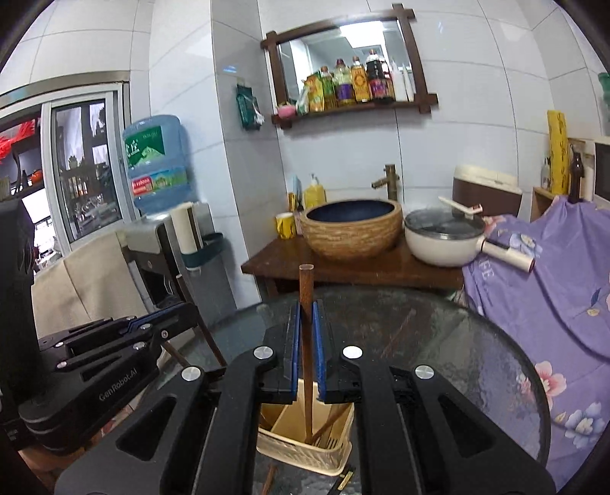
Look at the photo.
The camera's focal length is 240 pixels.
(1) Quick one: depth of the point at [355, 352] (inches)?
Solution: 3 in
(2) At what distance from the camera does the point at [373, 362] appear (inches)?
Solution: 3 in
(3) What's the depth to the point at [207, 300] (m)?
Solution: 0.95 m
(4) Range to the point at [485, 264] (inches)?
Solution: 22 in
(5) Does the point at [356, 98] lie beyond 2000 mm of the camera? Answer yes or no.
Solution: no
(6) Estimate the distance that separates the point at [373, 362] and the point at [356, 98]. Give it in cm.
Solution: 102 cm
